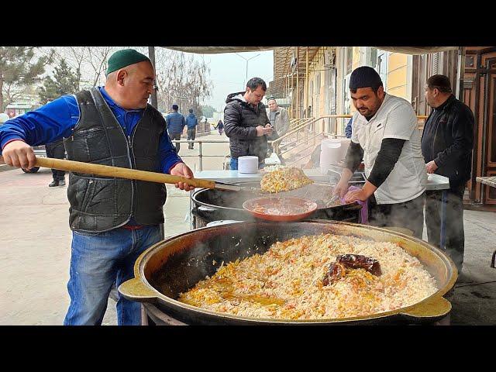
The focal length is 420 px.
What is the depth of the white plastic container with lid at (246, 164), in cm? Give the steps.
Endpoints: (237, 164), (258, 164)
True size ≈ 24.7 cm
Size in pixels = 258 − 237 = 21 px
Distance from the camera = focal length × true size / size in pixels = 420 × 24.7 / 21 = 494.0 cm
